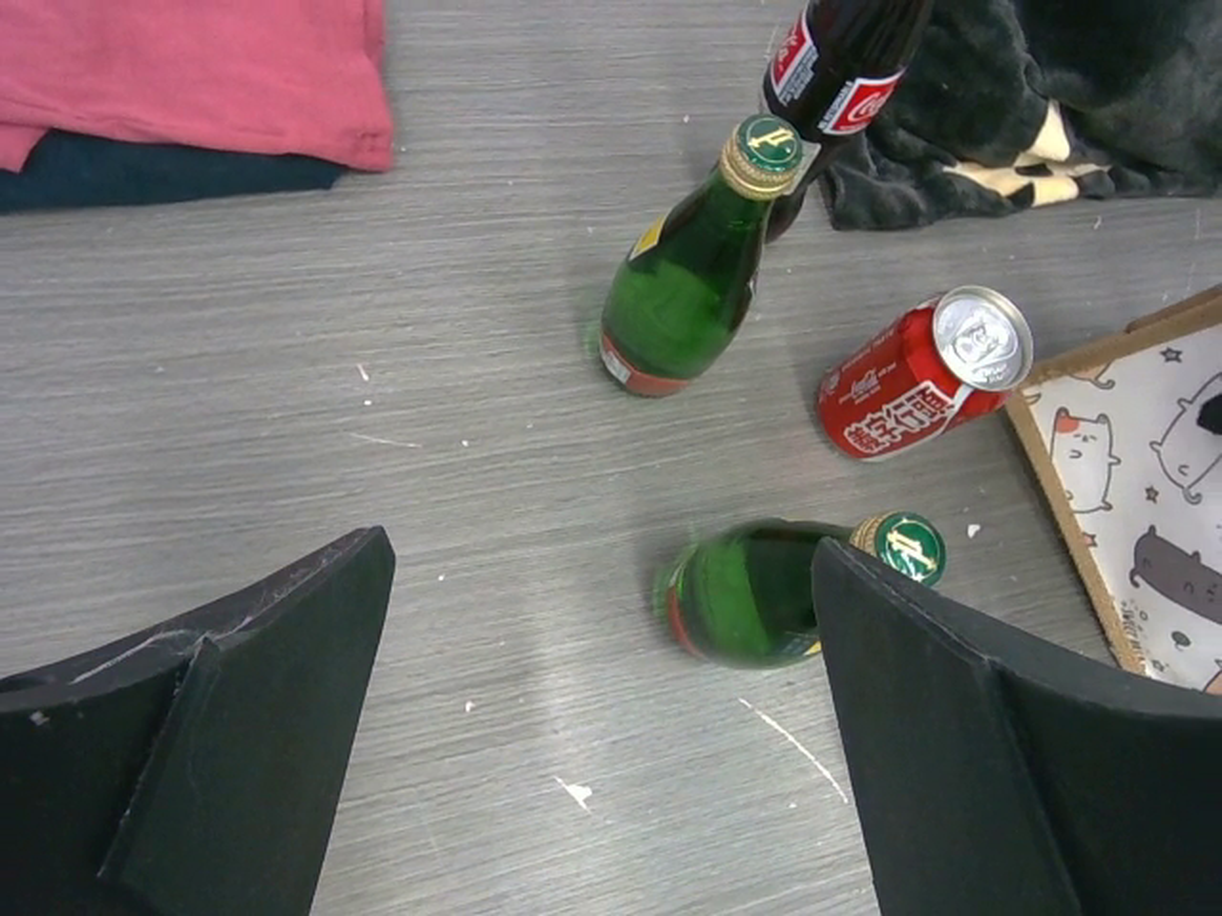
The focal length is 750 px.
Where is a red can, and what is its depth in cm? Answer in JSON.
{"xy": [948, 363], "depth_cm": 34.5}
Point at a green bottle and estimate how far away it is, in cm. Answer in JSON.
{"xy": [680, 294], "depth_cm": 33.5}
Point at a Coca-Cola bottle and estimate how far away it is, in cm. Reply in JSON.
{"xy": [837, 65], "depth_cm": 34.0}
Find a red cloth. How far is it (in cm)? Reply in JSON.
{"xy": [273, 77], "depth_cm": 39.6}
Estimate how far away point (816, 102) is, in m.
0.359
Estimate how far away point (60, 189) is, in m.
0.379
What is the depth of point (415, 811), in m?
0.353
